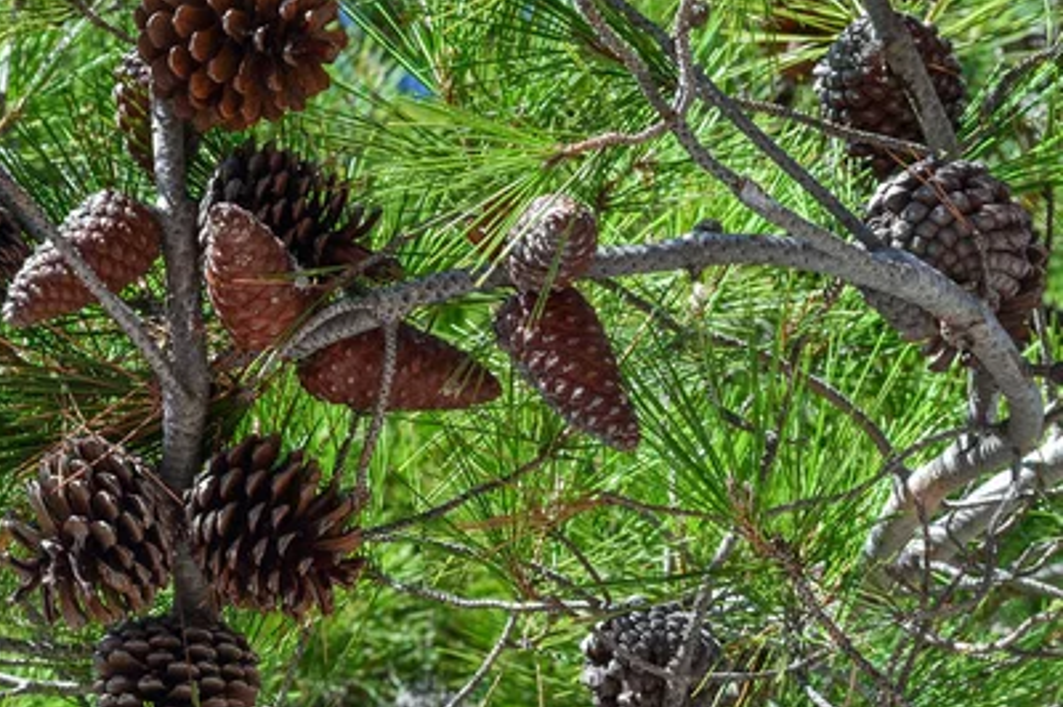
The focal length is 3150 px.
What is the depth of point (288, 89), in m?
1.206
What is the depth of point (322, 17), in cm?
119.1
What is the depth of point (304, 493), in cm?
125.2
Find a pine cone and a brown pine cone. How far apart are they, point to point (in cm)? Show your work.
Pine cone: pixel (410, 373), depth ≈ 125.8 cm
Brown pine cone: pixel (272, 530), depth ≈ 124.6 cm
Gap in the image plane ≈ 8.4 cm
Depth gap = 125.8 − 124.6 = 1.2 cm
Distance = √(gap in the image plane² + depth gap²) = √(8.4² + 1.2²) = 8.5 cm
